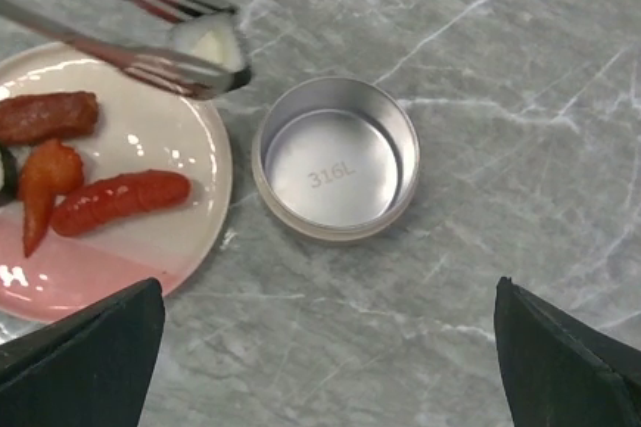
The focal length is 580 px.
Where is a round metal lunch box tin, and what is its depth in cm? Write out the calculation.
Pixel: (336, 146)
Opposite edges: (335, 77), (335, 242)
Apparent size = 242 − 77 = 165 px
Real size ≈ 11.6 cm
Depth = focal length × real size ÷ apparent size = 580 × 11.6 ÷ 165 = 40.8 cm
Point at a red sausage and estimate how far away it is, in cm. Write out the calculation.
Pixel: (133, 193)
Opposite edges: (51, 219), (187, 178)
Apparent size = √((187 − 51)² + (219 − 178)²) = 142 px
Real size ≈ 9.2 cm
Depth = focal length × real size ÷ apparent size = 580 × 9.2 ÷ 142 = 37.6 cm
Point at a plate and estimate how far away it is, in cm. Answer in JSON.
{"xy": [149, 127], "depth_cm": 42.6}
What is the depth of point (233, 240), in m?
0.423
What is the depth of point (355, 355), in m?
0.415
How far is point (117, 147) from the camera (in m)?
0.420
